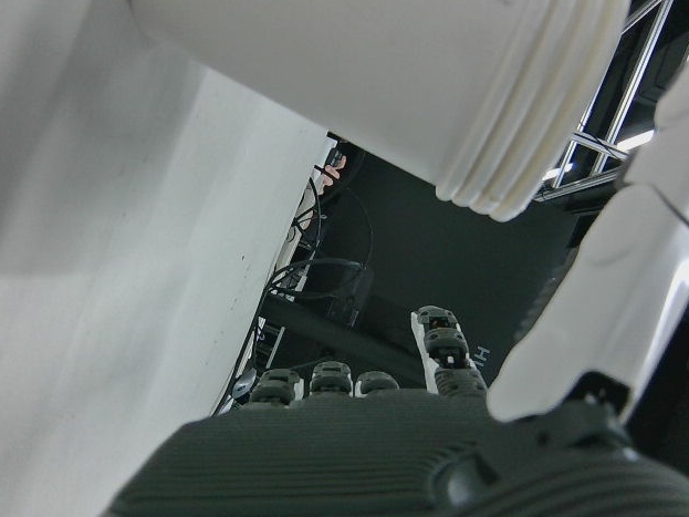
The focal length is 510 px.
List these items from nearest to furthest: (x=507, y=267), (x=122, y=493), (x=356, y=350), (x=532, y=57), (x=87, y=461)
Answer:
(x=122, y=493), (x=532, y=57), (x=87, y=461), (x=356, y=350), (x=507, y=267)

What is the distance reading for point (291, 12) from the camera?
0.427ft

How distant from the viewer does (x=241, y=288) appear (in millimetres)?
440

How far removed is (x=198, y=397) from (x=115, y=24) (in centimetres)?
35.7

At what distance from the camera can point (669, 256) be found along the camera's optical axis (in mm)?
76

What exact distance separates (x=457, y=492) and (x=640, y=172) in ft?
0.19

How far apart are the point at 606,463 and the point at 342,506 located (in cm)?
3.6

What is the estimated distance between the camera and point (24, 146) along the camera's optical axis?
12.9 cm

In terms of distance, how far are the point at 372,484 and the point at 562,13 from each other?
0.11m

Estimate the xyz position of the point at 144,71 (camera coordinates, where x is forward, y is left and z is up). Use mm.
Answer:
(168, 66, 61)

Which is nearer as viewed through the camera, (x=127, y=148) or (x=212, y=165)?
(x=127, y=148)

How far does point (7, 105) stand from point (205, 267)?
200 mm

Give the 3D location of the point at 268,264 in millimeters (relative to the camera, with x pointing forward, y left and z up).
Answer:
(509, 76, -6)

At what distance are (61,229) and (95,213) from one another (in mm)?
17

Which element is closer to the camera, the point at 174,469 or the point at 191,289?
the point at 174,469

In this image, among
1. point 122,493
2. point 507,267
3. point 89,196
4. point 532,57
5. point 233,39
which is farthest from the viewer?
point 507,267

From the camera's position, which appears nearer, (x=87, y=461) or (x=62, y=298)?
(x=62, y=298)

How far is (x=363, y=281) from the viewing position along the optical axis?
2.435 feet

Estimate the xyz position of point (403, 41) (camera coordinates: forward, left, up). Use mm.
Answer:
(124, -14, 52)

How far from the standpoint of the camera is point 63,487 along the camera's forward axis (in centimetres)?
23.4

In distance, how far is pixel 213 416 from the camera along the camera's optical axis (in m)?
0.09

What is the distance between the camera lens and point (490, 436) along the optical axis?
8.3cm

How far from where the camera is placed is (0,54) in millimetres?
112
